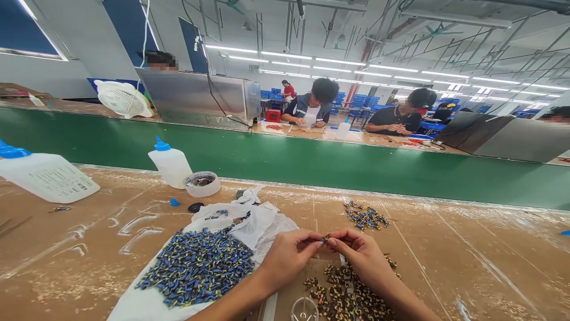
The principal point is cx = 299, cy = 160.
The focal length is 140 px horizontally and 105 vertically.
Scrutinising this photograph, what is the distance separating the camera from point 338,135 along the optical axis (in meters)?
1.080

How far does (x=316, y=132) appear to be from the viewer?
1244 mm

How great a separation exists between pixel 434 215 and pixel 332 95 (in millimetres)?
1210

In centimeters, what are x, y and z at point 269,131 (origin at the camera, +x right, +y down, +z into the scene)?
(-23.3, -30.3, 110.9)

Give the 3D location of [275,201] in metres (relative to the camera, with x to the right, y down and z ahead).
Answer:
(-0.072, 0.165, 0.421)

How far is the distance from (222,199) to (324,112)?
1.346 metres

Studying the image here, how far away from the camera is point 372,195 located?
1.634 ft

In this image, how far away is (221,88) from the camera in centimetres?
85.0

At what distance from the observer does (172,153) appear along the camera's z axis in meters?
0.378

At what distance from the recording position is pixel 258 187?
1.538 ft

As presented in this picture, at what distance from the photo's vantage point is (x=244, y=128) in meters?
1.026

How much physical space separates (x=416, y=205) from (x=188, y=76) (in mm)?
1340

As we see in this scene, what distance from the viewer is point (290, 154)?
1058mm

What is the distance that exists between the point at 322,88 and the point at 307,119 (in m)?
0.636

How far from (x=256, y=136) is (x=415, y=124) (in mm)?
1706

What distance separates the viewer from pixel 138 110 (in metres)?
1.031

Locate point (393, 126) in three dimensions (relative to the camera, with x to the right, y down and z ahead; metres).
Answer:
(0.909, -0.426, 1.361)
